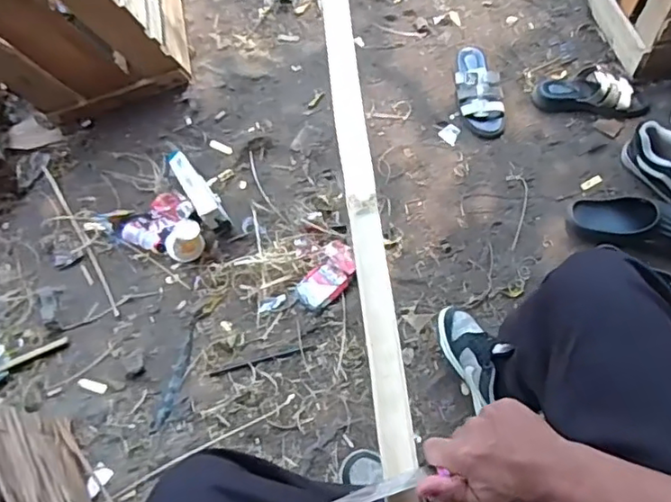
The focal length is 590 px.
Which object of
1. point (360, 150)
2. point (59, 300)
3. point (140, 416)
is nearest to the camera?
point (360, 150)

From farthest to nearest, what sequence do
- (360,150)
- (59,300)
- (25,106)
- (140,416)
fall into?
(25,106) → (59,300) → (140,416) → (360,150)

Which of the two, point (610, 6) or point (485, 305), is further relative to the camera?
point (610, 6)

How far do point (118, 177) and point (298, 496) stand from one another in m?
0.97

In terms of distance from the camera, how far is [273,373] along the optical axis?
1.10 m

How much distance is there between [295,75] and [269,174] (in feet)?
0.87

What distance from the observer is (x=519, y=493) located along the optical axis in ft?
1.46

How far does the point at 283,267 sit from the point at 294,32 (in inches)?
24.72

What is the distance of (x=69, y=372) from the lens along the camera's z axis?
1.18m

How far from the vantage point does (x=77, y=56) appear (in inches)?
52.82

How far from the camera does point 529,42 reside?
1.34 m

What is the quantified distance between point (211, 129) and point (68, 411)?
62.0 cm

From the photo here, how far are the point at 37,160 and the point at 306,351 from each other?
78.2 centimetres

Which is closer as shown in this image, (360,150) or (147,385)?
(360,150)

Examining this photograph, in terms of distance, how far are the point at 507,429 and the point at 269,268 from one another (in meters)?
0.76

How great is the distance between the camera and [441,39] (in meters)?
1.38

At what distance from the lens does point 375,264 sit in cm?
57.3

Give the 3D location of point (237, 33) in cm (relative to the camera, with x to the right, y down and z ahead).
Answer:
(-22.7, -52.4, 144.2)

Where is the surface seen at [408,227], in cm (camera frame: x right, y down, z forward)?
(15.2, -4.9, 117.7)

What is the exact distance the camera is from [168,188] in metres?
1.29

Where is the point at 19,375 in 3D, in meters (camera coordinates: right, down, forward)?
(-0.564, 0.225, 1.180)

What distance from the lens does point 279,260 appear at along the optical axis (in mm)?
1176

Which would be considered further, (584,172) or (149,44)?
(149,44)
